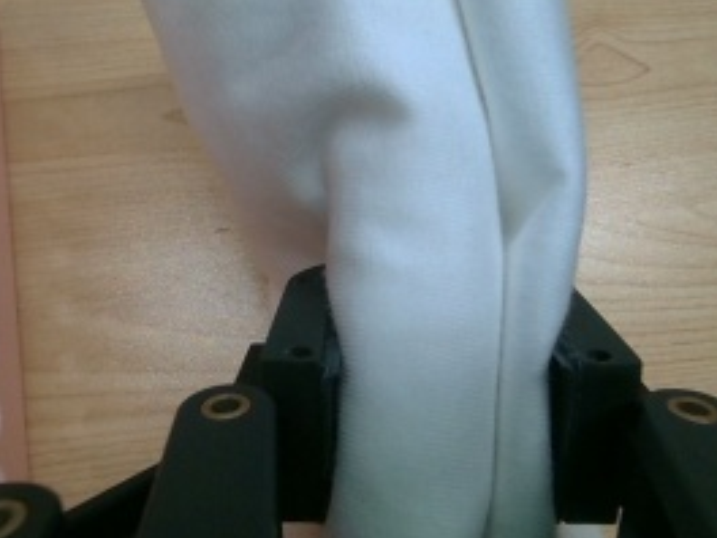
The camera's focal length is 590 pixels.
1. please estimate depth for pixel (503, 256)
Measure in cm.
7.8 cm
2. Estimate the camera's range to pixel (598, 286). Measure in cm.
17.6 cm
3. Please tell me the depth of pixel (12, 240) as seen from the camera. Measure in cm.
16.2 cm
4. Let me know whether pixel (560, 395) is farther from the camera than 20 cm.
no
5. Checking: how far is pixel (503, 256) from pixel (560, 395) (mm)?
20 mm
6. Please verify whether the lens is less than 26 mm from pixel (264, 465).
no
